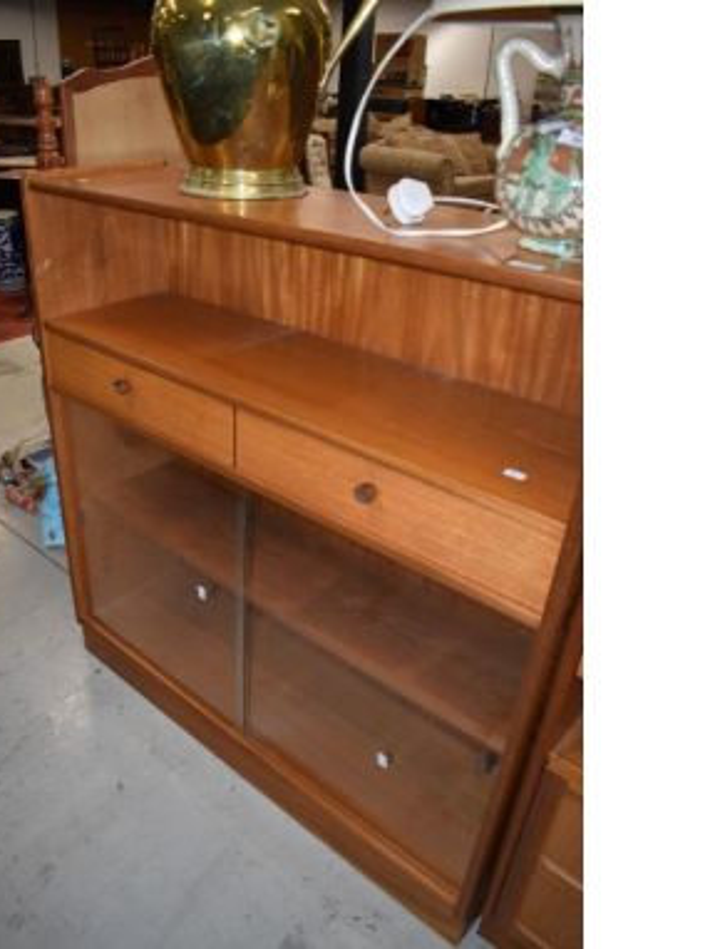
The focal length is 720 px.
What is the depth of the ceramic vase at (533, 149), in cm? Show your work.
Edge pixels: (534, 42), (538, 252)
Actual size ≈ 22.2 cm
Size in the image = sqrt((538 - 534)^2 + (252 - 42)^2) = 210 px
Distance from the camera = focal length * actual size / size in the image = 720 * 22.2 / 210 = 76.1 cm
